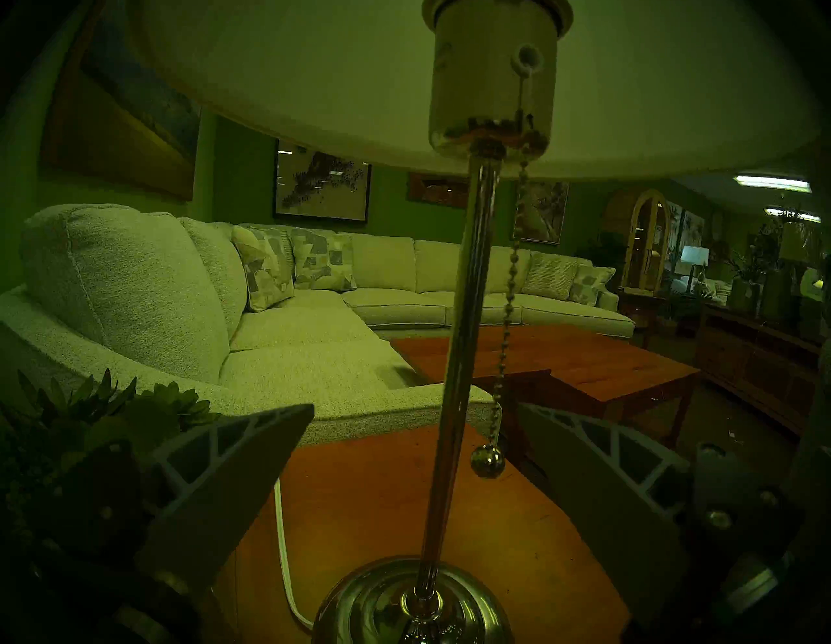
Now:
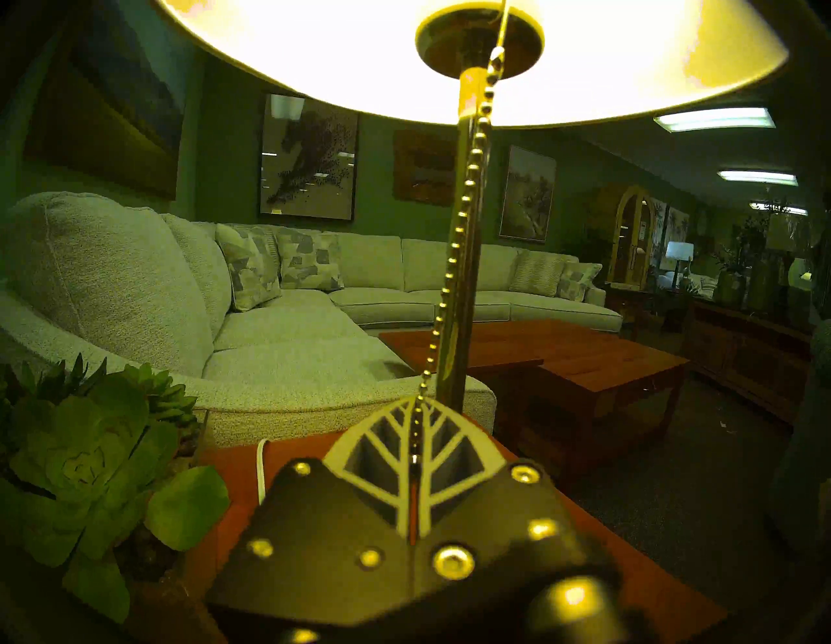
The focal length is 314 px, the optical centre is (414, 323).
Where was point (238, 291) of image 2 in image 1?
[253, 292]
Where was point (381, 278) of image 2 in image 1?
[393, 279]
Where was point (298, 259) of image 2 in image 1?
[312, 260]
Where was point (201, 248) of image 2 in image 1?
[218, 250]
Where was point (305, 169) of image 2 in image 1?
[320, 170]
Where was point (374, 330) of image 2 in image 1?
[386, 332]
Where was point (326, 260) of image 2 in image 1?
[339, 261]
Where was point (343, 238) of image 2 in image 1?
[356, 239]
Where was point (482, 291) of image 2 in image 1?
[495, 294]
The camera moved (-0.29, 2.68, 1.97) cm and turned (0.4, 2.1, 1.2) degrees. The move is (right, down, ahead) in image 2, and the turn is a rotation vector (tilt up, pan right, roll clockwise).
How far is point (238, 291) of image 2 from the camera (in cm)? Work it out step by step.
In image 1: (253, 292)
Lens distortion: small
With the camera's turn undone = (253, 292) rotated by (-0.4, -2.1, -1.2) degrees = (238, 297)
Parallax in y = 297 - 291 = 6 px, too small to triangulate
Depth ≈ 148.3 cm
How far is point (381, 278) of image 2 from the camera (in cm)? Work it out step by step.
In image 1: (393, 279)
Lens distortion: small
With the camera's turn undone = (393, 279) rotated by (-0.4, -2.1, -1.2) degrees = (381, 282)
Parallax in y = 282 - 278 = 4 px, too small to triangulate
Depth ≈ 251.4 cm
